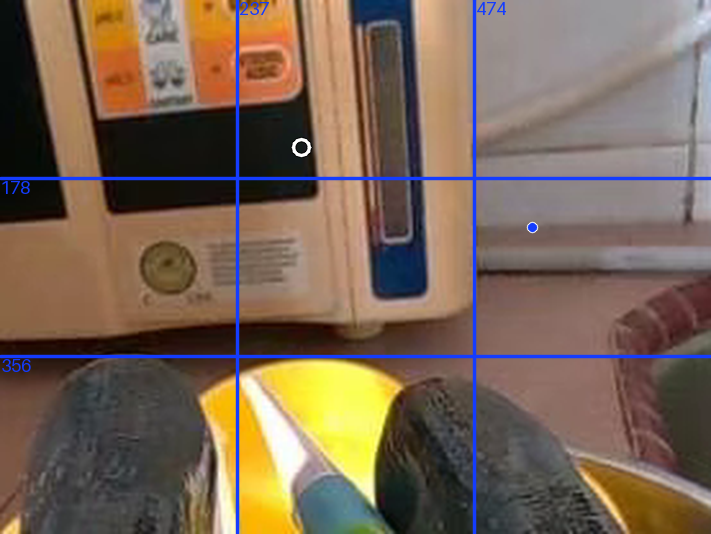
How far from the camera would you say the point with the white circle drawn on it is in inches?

13.2 in.

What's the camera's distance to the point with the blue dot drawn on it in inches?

20.0 in.

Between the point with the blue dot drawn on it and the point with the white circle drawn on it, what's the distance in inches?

7.9 in.

